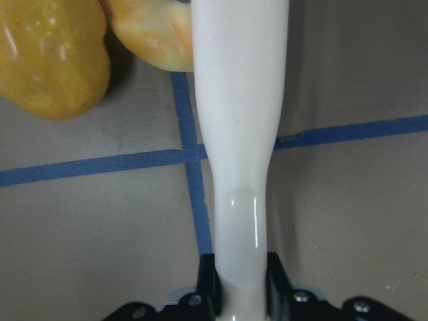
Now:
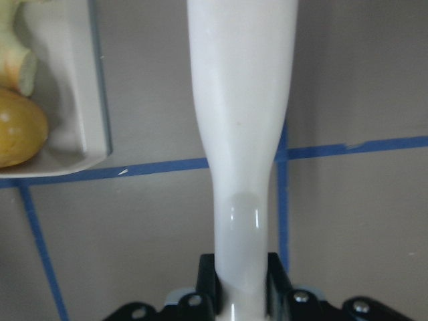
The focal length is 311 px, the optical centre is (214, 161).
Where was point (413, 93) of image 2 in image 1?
[364, 61]
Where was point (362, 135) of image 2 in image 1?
[299, 122]
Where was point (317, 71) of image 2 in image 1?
hidden
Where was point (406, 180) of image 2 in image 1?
[367, 185]
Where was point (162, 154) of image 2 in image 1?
[22, 157]
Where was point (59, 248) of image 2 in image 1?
out of view
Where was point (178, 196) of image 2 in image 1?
[52, 217]
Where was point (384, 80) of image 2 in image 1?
[322, 42]
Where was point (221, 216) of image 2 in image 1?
moved
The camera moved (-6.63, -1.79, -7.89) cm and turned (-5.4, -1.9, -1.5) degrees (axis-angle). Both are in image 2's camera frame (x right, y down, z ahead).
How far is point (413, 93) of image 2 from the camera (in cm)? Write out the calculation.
Match in image 1: (364, 61)
Lens distortion: small
Corrected for the turn = (364, 61) rotated by (5.4, 1.9, 1.5) degrees = (386, 30)
Disparity in y = 30 - 93 = -63 px
Pixels from centre = 30 - 161 = -131 px
Depth = (focal length * move down - pixels from centre * move ahead) / disparity = (311 * (-1.79) - (-131) * (-7.89)) / (-63) = (-556.69 - 1033.59) / (-63) = -1590.28 / (-63) = 25.2 cm
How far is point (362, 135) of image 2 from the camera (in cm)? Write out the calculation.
Match in image 1: (299, 122)
Lens distortion: small
Corrected for the turn = (299, 122) rotated by (5.4, 1.9, 1.5) degrees = (313, 94)
Disparity in x = 313 - 362 = -49 px
Pixels from centre = 313 - 214 = 99 px
Depth = (focal length * move right - pixels from centre * move ahead) / disparity = (311 * (-6.63) - 99 * (-7.89)) / (-49) = (-2061.93 - (-781.11)) / (-49) = -1280.82 / (-49) = 26.1 cm
